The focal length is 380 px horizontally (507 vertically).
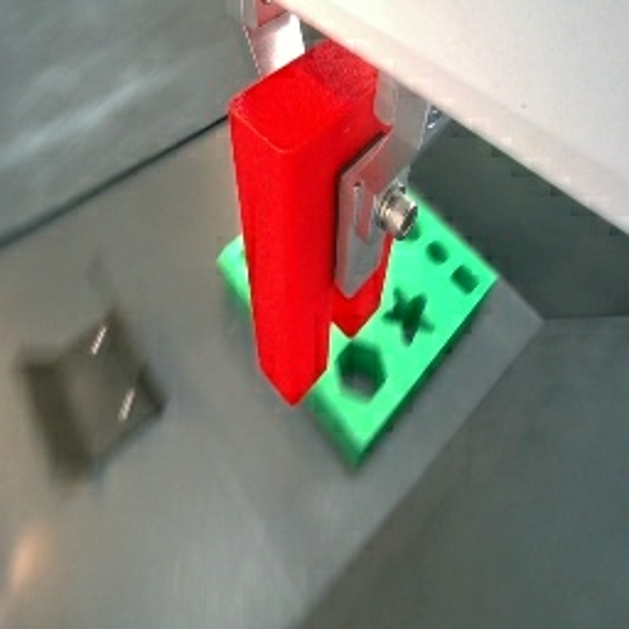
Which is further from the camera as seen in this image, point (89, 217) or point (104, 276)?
point (89, 217)

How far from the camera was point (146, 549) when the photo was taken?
1.172 feet

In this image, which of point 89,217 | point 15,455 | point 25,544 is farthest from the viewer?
point 89,217

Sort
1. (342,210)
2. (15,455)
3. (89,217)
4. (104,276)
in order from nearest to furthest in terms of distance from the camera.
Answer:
(342,210) < (15,455) < (104,276) < (89,217)

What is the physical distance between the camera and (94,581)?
0.34m

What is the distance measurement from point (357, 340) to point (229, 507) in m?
0.18

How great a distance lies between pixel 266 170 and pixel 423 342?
1.065ft

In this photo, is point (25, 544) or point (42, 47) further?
point (42, 47)

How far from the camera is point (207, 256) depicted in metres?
0.50

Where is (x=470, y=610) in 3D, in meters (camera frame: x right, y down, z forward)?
(0.113, 0.154, 0.263)

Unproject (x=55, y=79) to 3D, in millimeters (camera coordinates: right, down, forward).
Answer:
(-333, -233, 502)

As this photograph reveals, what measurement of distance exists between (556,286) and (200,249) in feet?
1.46

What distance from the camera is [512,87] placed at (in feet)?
0.20

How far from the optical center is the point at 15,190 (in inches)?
19.78

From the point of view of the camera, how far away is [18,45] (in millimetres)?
477

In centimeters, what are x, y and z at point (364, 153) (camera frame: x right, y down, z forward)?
(1.7, -3.7, 11.6)

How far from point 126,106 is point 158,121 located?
0.147 ft

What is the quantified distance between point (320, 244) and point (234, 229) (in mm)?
414

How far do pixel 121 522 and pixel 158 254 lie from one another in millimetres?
251

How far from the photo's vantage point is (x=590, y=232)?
1.346ft

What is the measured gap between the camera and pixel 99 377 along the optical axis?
16.58 inches

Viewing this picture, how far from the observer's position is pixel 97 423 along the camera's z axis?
40.0 cm
